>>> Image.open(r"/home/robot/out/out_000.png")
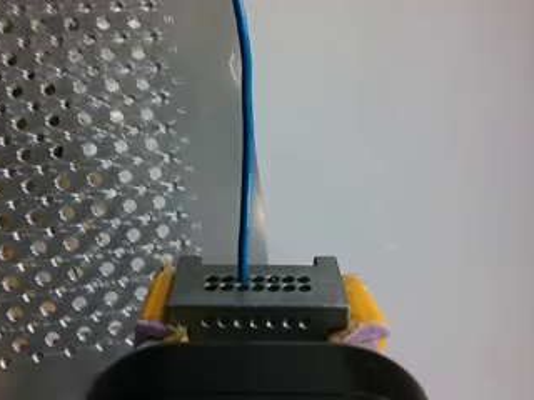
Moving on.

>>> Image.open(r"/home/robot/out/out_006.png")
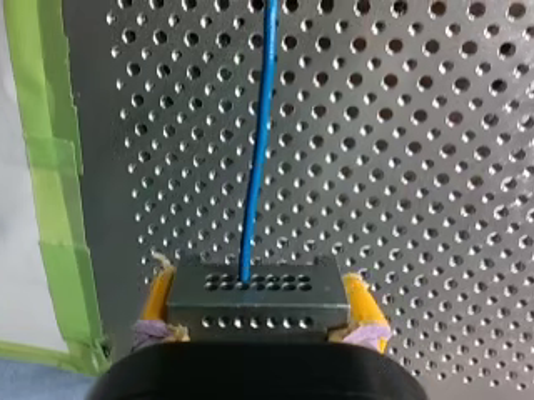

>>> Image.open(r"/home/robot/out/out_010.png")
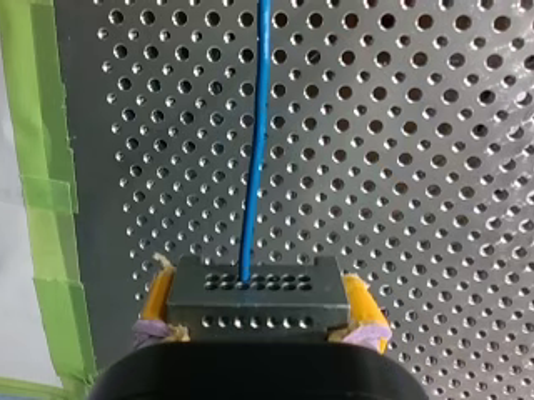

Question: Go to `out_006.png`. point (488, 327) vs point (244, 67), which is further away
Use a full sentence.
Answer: Between point (244, 67) and point (488, 327), the one that lies farther from the camera is point (488, 327).

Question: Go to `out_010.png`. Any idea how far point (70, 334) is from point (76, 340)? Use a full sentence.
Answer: The actual distance between point (70, 334) and point (76, 340) is close to 0.8cm.

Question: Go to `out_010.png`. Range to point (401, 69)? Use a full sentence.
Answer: The distance from the camera to point (401, 69) is 29.6cm.

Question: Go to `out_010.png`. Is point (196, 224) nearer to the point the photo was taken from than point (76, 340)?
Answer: yep

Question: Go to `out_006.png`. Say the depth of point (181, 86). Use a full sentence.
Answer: The camera is separated from point (181, 86) by 32.7cm.

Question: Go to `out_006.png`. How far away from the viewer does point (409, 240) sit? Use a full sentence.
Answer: The distance between the lens and point (409, 240) is 35.1cm.

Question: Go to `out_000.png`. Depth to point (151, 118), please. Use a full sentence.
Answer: Measured from the camera, point (151, 118) is 34.2cm away.

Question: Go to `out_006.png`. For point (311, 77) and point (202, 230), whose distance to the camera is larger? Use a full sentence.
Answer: Of point (311, 77) and point (202, 230), the camera is farther from point (202, 230).

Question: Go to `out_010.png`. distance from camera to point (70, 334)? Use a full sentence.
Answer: Point (70, 334) is at a depth of 43.0cm.

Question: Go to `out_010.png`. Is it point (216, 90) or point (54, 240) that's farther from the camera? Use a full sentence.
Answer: Between point (216, 90) and point (54, 240), the more distant from the lens is point (54, 240).

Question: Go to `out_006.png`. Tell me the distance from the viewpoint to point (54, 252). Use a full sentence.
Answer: The distance between the lens and point (54, 252) is 40.9cm.

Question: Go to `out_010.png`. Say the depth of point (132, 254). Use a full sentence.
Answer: The camera is separated from point (132, 254) by 38.4cm.

